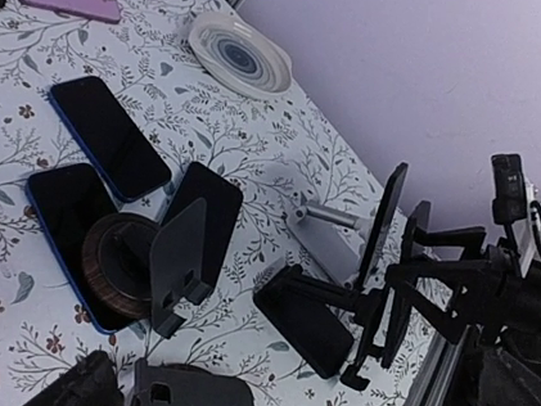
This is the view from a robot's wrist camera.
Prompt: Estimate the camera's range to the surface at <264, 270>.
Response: About 17.8 in.

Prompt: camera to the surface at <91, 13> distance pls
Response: About 19.5 in.

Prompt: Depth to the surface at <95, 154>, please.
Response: About 15.2 in.

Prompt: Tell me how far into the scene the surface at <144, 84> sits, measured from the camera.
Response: About 19.6 in.

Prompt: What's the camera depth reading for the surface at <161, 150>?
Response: About 18.0 in.

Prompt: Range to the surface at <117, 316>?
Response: About 12.5 in.

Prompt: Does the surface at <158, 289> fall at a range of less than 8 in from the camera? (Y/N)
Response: N.

